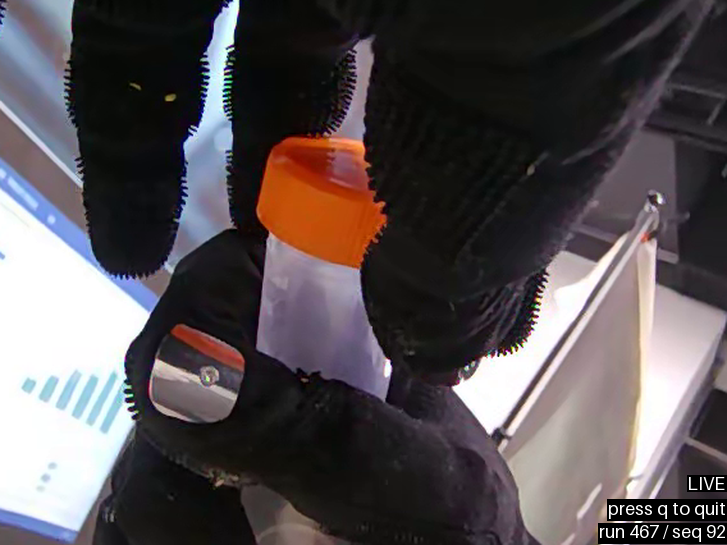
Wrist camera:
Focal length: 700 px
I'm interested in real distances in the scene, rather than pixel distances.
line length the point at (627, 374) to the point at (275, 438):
192 cm
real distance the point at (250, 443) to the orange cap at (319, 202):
4 cm
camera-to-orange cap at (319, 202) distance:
13 cm
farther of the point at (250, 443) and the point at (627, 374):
The point at (627, 374)
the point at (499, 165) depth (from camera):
7 cm
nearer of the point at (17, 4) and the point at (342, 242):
The point at (342, 242)
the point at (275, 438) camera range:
12 cm
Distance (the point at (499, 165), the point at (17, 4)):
63 cm
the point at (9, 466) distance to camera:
74 cm
